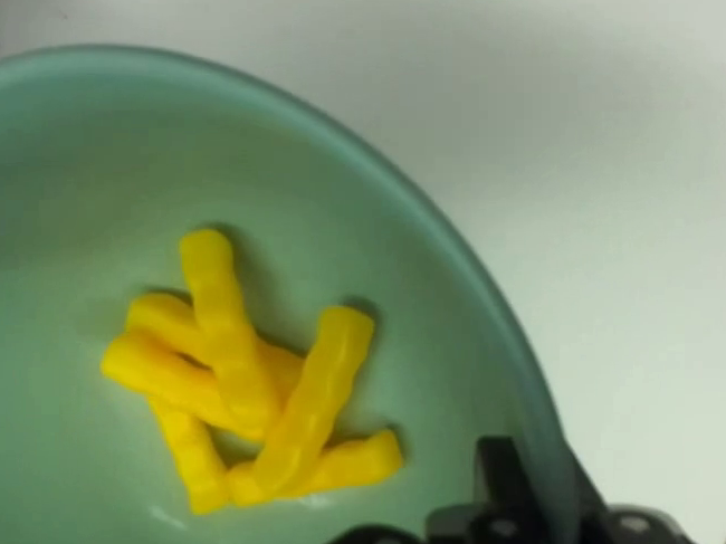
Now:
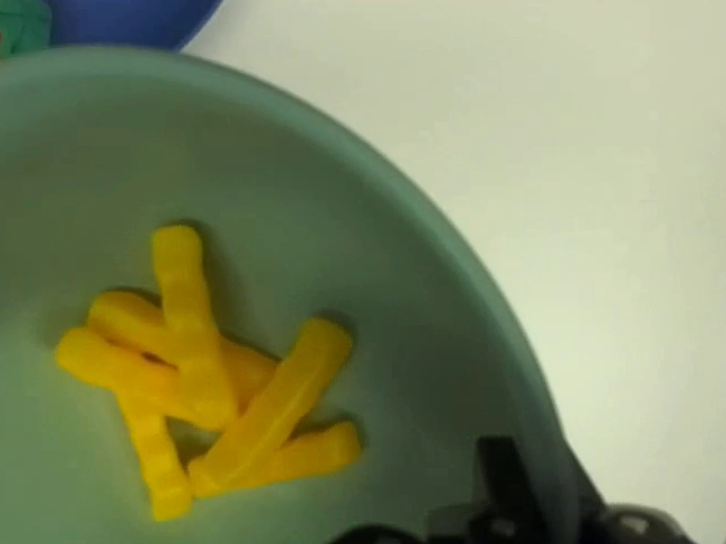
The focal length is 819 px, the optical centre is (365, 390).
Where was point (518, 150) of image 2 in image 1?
[720, 19]
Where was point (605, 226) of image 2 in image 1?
out of view
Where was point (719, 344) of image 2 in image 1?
out of view
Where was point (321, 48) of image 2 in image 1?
out of view
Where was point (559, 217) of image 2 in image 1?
out of view
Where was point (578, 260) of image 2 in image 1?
out of view
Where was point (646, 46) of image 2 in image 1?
out of view
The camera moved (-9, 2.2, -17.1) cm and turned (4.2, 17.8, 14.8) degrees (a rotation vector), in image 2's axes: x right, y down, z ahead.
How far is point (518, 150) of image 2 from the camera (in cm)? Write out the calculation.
Same point in image 1: (720, 19)
Lens distortion: small
Without the rotation = (720, 19) rotated by (-4.2, -17.8, -14.8) degrees = (355, 70)
Disparity in x = 355 - 518 = -163 px
Pixels from centre = 355 - 365 = -10 px
Depth = (focal length * move right - pixels from centre * move ahead) / disparity = (819 * (-9) - (-10) * (-17.1)) / (-163) = (-7371 - 171) / (-163) = -7542 / (-163) = 46.3 cm
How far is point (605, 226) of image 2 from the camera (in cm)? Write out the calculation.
Same point in image 1: out of view, so can't triangulate
Depth ≈ 49.7 cm
